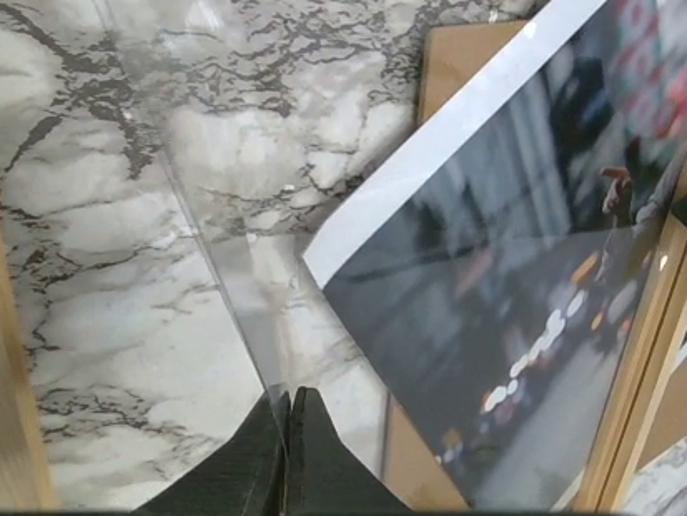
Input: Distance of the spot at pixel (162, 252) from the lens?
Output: It's 16.3 centimetres away.
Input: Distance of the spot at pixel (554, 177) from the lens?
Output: It's 25.0 centimetres away.
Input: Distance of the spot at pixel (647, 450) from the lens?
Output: It's 45.5 centimetres away.
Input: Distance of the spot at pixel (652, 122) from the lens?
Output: It's 28.1 centimetres away.
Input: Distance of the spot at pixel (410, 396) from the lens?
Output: It's 24.7 centimetres away.
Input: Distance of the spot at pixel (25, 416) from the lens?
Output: It's 13.4 centimetres away.
